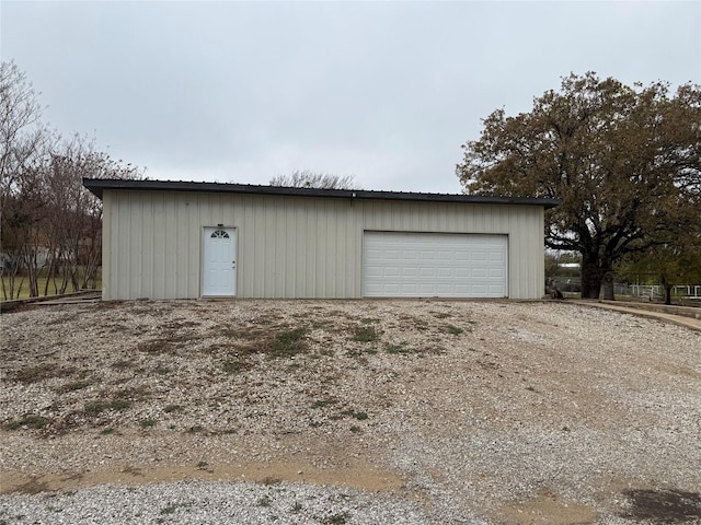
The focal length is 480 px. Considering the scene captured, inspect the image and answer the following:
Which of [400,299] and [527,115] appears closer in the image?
[400,299]

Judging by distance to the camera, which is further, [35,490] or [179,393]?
[179,393]

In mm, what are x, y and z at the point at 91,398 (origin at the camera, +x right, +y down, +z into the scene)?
(-2715, 1429, 4984)

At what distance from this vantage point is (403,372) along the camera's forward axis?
19.5 feet

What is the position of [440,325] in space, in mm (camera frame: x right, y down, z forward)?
(1596, 1112, 8398)

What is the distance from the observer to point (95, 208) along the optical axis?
16.1 meters

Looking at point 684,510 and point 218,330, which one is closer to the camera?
point 684,510

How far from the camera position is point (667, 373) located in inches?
261

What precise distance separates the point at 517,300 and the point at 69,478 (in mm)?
11224

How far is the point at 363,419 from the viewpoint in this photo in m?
4.67

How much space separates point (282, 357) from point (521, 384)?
3049 millimetres

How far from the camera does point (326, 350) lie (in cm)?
667

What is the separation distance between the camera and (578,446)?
4.22m

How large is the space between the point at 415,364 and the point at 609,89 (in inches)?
684

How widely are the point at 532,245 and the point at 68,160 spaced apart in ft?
46.7

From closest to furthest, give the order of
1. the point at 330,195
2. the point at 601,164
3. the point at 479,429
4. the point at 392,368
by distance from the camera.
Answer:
the point at 479,429, the point at 392,368, the point at 330,195, the point at 601,164

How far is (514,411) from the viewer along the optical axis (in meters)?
4.98

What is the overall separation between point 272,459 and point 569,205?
54.8ft

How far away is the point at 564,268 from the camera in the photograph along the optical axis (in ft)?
133

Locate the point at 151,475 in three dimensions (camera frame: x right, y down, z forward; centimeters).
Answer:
(-146, 157, 350)

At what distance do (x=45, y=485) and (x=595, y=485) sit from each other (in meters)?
3.95

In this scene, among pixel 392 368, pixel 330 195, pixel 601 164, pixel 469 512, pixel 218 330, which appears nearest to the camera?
pixel 469 512

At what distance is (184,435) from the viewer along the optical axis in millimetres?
4234
